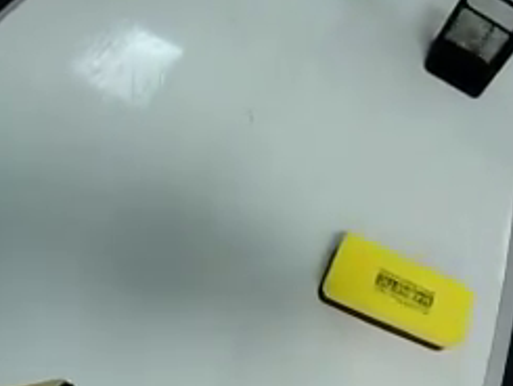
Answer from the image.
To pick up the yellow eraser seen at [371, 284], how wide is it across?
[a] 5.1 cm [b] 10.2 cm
[a]
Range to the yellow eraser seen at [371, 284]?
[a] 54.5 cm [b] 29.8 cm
[b]
